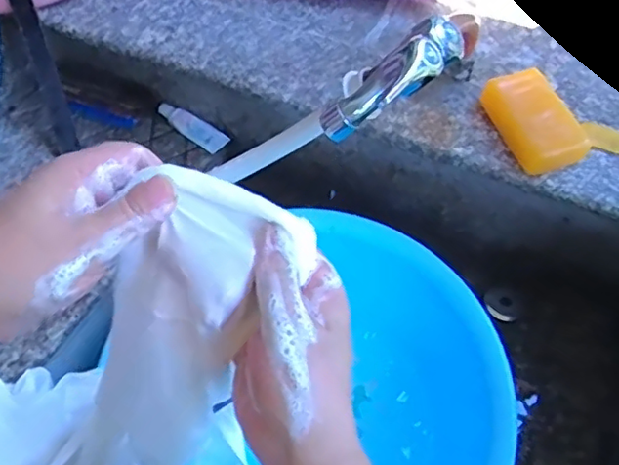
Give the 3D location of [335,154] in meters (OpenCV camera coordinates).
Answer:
(0.030, -0.090, 0.698)

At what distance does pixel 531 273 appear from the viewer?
71.0 centimetres

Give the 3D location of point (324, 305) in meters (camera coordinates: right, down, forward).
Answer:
(0.007, 0.036, 0.299)

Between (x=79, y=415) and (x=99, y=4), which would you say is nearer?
(x=79, y=415)

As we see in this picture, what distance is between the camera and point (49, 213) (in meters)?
0.264

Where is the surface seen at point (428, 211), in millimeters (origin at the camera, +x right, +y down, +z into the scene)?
(142, -25, 721)

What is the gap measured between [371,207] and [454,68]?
20.9 cm

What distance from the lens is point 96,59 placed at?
747 mm

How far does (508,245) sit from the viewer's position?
0.714 meters

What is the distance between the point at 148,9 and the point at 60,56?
164 mm

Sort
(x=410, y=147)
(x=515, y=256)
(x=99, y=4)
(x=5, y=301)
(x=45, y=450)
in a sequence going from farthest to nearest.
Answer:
(x=515, y=256) → (x=99, y=4) → (x=410, y=147) → (x=45, y=450) → (x=5, y=301)

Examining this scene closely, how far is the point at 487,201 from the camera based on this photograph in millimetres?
669

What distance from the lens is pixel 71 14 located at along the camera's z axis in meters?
0.633

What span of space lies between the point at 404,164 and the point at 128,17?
1.106 ft

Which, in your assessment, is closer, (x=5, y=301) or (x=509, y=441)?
(x=5, y=301)

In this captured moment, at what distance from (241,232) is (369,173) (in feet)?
1.406

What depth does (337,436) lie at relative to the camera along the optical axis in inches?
10.96

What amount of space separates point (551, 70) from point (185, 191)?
470 millimetres

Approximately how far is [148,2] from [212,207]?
446 mm

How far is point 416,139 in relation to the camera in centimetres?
56.8

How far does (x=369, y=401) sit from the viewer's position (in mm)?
639

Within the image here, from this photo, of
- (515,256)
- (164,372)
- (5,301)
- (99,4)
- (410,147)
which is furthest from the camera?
(515,256)

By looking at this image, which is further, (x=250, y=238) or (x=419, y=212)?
(x=419, y=212)
